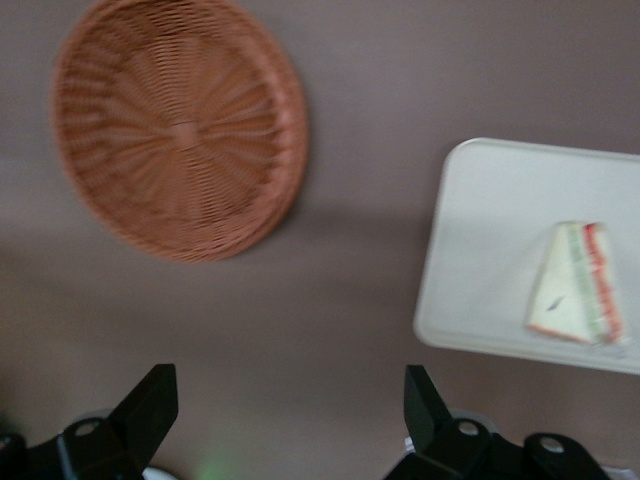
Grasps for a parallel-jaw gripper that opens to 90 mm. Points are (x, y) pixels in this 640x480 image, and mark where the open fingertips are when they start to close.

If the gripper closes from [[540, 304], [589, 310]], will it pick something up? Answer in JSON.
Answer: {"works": false, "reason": "finger_hits_object"}

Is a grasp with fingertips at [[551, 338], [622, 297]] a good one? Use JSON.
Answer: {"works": true}

